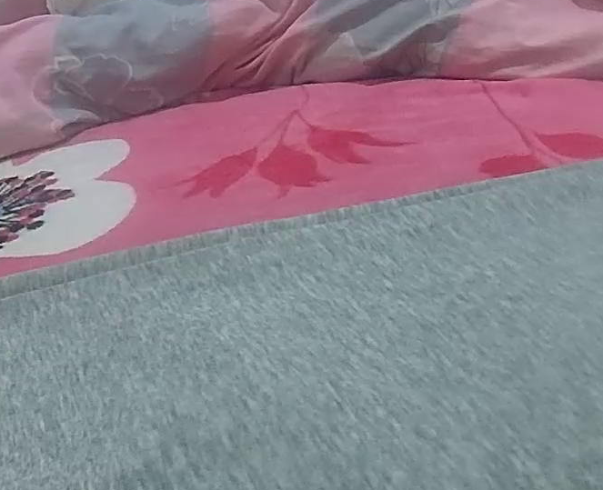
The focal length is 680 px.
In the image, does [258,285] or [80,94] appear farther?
[80,94]

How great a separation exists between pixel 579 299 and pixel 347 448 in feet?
0.342

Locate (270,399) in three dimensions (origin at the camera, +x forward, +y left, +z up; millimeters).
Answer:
(184, 9, -42)

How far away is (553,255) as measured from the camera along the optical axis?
247 mm

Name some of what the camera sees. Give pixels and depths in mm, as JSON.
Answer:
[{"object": "grey garment", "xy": [312, 369], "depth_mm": 194}]

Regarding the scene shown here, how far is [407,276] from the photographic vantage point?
24.2 cm

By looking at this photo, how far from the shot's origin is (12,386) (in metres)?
0.199

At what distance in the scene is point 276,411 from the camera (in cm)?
17.9

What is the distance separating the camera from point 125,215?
375mm

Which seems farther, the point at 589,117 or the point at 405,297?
the point at 589,117

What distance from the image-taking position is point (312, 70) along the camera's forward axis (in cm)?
58.5

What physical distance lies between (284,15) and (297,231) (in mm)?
376

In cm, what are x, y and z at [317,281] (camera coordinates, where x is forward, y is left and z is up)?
(24.2, -0.6, -1.3)

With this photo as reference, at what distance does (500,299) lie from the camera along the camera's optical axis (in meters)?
0.222

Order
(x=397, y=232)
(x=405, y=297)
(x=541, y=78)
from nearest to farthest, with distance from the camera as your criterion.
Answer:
1. (x=405, y=297)
2. (x=397, y=232)
3. (x=541, y=78)

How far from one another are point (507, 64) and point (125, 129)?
308 millimetres

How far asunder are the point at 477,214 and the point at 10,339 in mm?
189

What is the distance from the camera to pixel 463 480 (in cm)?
15.0
